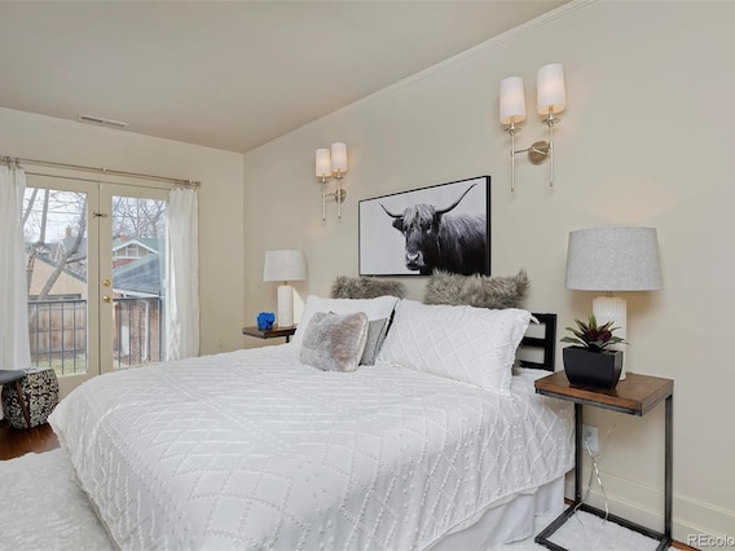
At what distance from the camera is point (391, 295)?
3042mm

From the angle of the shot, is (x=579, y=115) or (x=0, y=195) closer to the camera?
(x=579, y=115)

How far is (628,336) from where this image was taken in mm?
2104

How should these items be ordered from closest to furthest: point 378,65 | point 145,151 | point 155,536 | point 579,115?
1. point 155,536
2. point 579,115
3. point 378,65
4. point 145,151

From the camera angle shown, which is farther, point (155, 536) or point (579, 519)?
point (579, 519)

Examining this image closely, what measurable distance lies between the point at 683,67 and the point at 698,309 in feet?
3.49

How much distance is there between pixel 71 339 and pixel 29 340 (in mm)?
338

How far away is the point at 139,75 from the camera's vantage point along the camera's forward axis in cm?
293

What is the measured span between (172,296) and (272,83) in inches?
95.0

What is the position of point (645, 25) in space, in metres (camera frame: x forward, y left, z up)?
(2.04, -1.28, 1.16)

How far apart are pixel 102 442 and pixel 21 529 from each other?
0.81 meters

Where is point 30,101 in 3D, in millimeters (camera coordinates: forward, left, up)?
(3340, 2651, 1368)

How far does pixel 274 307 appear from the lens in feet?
14.7

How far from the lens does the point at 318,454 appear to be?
128cm

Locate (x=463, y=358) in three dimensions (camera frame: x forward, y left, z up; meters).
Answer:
(2.03, -0.45, -0.39)

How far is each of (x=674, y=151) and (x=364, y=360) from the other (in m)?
1.79

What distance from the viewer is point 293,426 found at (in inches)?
57.6

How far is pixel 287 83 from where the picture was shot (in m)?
3.12

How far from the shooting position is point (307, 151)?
400 cm

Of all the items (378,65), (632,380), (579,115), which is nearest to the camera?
(632,380)

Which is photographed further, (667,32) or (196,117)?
(196,117)

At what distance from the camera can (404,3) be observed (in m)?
2.22

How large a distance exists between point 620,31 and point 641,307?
4.34 feet
